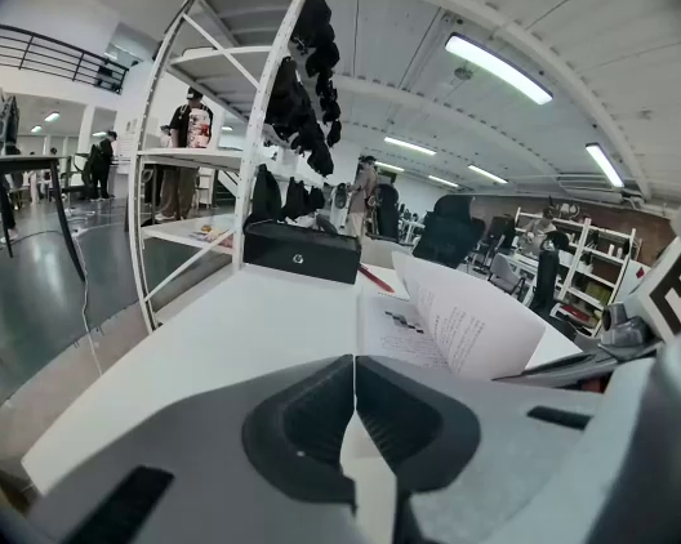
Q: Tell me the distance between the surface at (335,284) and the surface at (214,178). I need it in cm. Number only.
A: 437.0
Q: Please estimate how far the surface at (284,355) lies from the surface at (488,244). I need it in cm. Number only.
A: 557.9
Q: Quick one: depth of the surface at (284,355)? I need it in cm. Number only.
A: 19.7
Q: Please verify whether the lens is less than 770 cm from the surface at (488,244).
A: Yes.
